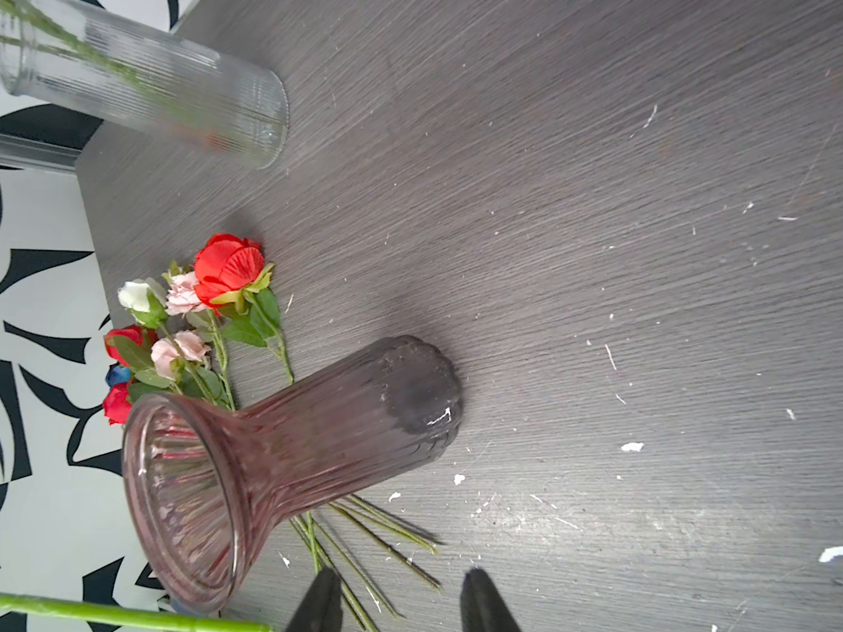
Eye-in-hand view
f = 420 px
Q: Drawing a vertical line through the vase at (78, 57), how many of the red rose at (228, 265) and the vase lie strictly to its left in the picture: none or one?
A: None.
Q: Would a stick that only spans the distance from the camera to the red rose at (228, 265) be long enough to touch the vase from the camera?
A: Yes.
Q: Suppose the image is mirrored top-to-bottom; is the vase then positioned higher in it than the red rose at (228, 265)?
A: No.
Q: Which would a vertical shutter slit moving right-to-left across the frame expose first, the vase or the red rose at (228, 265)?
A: The red rose.
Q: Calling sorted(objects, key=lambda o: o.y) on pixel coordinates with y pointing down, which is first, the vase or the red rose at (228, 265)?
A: The vase.
